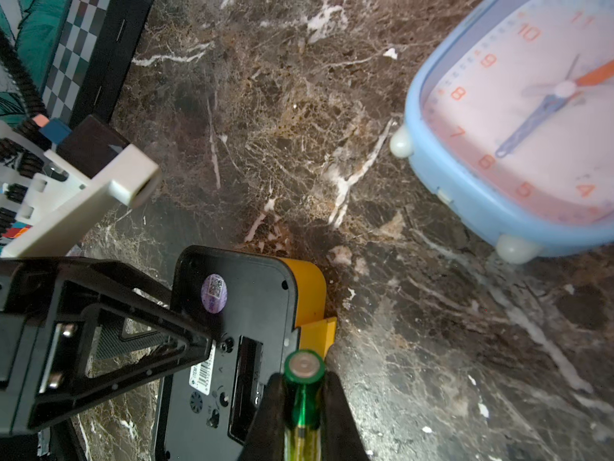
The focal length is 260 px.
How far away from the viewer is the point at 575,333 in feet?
0.375

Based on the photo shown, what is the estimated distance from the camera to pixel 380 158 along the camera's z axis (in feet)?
0.531

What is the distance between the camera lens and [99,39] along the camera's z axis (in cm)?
28.5

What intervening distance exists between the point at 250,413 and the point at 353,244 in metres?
0.109

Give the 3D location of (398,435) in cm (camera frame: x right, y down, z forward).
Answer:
(5.0, 10.4, 14.0)

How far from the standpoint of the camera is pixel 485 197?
9.2 cm

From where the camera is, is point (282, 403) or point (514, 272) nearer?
point (282, 403)

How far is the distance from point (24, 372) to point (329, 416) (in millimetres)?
130

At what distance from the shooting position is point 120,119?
31.5 cm

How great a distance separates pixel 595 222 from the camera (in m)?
0.082

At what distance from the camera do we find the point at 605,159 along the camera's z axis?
9.1 cm

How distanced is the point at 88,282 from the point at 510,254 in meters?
0.179

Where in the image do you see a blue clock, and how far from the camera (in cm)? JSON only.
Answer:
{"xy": [541, 131], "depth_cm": 9.8}

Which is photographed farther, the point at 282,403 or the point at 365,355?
the point at 365,355

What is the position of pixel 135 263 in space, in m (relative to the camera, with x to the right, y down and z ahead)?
(-0.183, 0.033, 0.269)

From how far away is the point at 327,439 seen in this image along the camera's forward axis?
6.5 cm

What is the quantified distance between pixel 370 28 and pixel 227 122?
5.07 inches

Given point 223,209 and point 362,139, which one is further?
point 223,209
